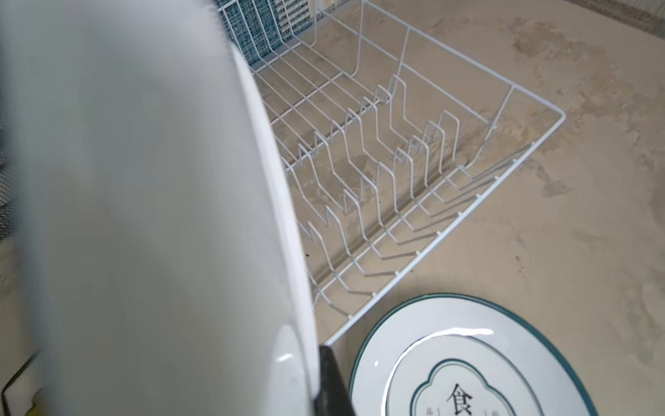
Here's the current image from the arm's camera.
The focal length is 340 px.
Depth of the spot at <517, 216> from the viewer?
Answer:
approx. 427 mm
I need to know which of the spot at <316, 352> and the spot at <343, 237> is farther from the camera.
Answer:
the spot at <343, 237>
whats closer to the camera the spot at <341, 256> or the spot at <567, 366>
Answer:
the spot at <567, 366>
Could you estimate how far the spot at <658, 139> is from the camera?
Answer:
approx. 458 mm
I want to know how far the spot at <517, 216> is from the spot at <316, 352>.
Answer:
approx. 408 mm
